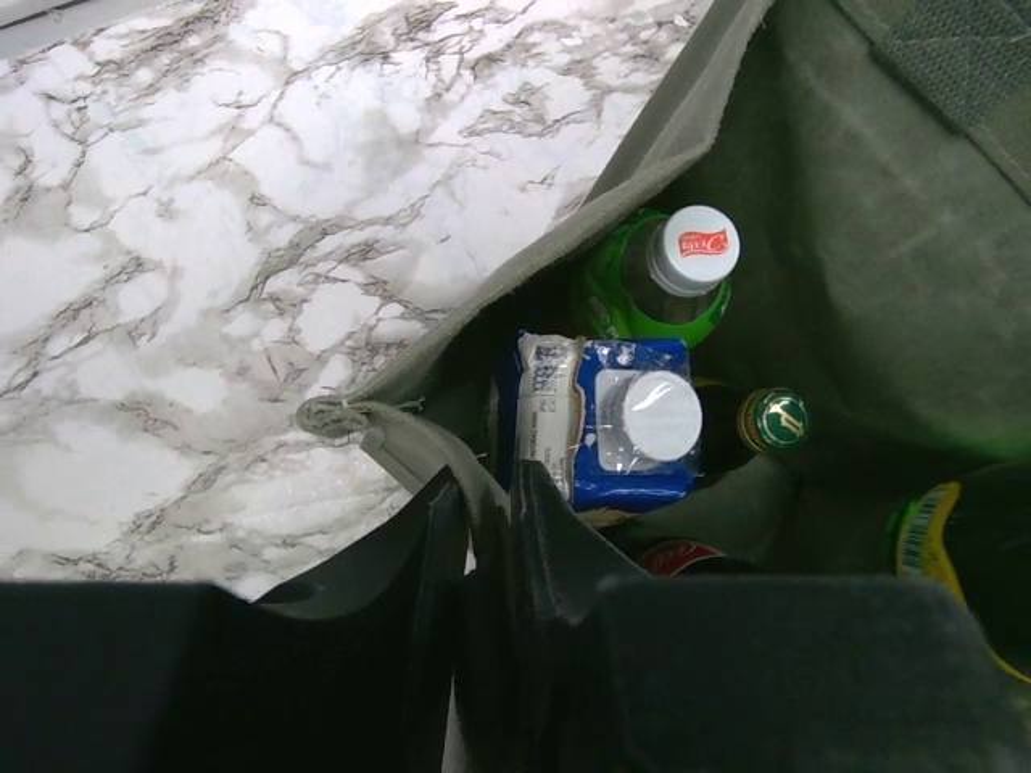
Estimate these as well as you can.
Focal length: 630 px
Find the true width of the green crown cap. Use m. Use a full sentence.
=> Side to side, the width of the green crown cap is about 0.028 meters.
camera to the green-labelled bottle at (653,282) distance pls
Use m. Use a full sentence.
=> Measured from the camera, the green-labelled bottle at (653,282) is 0.245 meters away.
Depth comparison between the limp bag and the green crown cap: which is farther? Use a full sentence.
=> When the limp bag and the green crown cap are compared by camera distance, the farther is the green crown cap.
